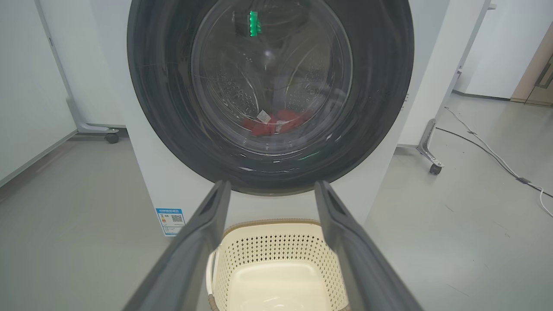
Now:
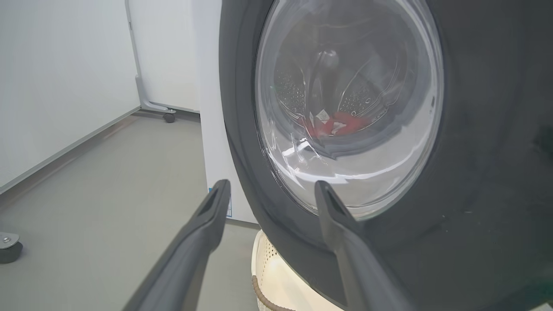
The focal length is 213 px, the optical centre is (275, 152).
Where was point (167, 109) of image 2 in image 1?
[108, 128]
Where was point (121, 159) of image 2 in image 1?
[59, 192]
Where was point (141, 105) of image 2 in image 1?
[78, 128]
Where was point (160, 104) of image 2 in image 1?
[99, 124]
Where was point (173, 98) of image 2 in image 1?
[111, 116]
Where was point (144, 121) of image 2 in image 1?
[83, 146]
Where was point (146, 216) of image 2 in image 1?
[92, 251]
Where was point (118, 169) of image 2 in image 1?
[56, 204]
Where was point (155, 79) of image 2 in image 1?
[90, 98]
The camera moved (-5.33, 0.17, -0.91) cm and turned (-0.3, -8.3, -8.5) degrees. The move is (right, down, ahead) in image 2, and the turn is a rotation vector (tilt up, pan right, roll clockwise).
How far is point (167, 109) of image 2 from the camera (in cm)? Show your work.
Same point in image 1: (108, 128)
Lens distortion: small
With the camera's turn undone = (108, 128) rotated by (0.3, 8.3, 8.5) degrees = (158, 109)
Parallax in x = 158 - 167 = -9 px, too small to triangulate
Estimated depth ≈ 109.0 cm
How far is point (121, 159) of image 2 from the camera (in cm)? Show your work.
Same point in image 1: (59, 192)
Lens distortion: too large to triangulate
Estimated depth ≈ 80.8 cm
